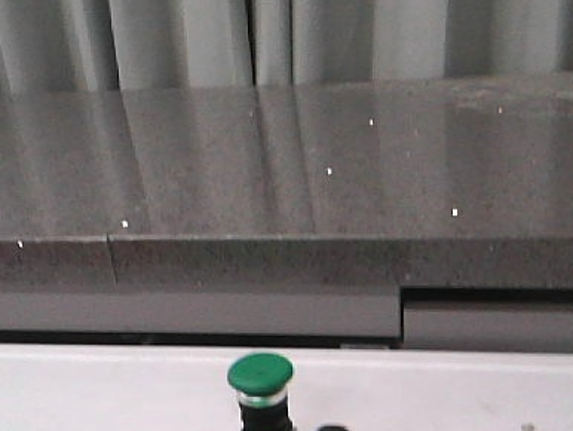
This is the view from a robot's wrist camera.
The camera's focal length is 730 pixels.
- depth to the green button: 41 centimeters
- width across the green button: 4 centimeters
